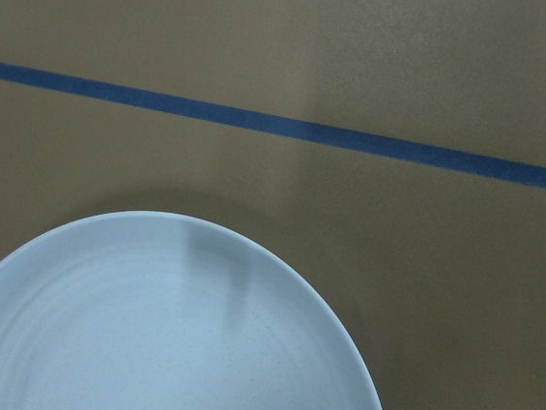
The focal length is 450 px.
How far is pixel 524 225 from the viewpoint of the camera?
217 millimetres

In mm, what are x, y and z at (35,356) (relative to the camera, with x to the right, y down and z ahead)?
(-123, 78, 232)

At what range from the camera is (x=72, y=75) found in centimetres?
25.4

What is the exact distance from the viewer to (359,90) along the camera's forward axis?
0.232 m

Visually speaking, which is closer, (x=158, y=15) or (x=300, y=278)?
(x=300, y=278)

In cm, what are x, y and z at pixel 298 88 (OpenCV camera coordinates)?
(1.3, -6.2, 23.6)

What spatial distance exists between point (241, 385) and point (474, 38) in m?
0.210

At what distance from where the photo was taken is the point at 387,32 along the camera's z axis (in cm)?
23.2

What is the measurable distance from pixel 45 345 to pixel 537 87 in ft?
0.924

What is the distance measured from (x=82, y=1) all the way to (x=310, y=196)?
17.5cm

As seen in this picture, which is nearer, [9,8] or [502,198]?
[502,198]

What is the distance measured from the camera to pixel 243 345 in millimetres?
221

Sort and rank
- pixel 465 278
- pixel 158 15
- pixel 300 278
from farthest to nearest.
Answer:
1. pixel 158 15
2. pixel 465 278
3. pixel 300 278

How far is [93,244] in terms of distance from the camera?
22.0cm

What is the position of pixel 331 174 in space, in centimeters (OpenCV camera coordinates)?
(3.1, -1.6, 23.1)

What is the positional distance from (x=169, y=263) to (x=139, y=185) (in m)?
0.051

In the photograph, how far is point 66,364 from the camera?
0.233 m

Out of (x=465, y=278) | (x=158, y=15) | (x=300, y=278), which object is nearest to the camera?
(x=300, y=278)

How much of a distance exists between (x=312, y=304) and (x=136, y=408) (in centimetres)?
10.8

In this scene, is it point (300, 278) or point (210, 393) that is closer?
point (300, 278)

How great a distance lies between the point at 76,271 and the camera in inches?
8.91

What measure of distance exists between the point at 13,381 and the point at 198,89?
0.594ft

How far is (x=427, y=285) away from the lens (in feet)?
0.725
